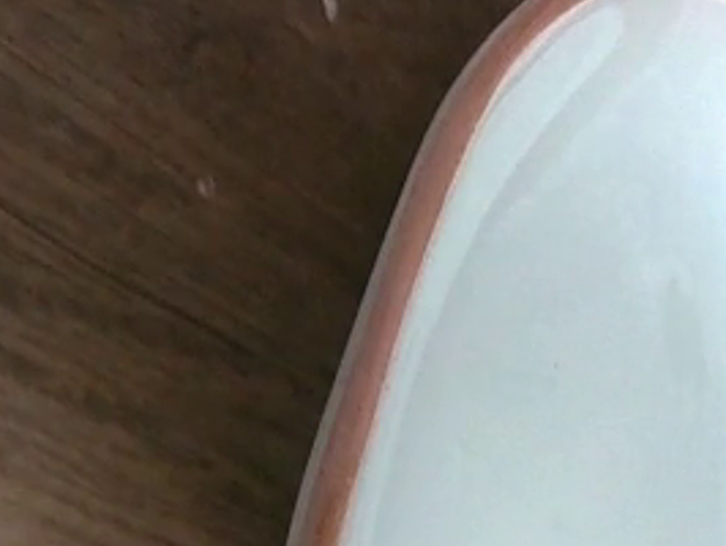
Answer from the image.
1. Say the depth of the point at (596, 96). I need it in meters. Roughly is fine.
It's roughly 0.17 meters from the lens.
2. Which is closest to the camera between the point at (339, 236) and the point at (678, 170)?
The point at (339, 236) is closer.
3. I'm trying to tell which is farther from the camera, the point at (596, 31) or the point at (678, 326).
That would be the point at (678, 326).
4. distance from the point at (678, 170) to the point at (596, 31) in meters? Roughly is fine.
About 0.03 meters, straight-line.
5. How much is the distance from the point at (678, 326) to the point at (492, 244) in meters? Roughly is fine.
My estimate is 0.05 meters.
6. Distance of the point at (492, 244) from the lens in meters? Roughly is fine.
About 0.16 meters from the camera.
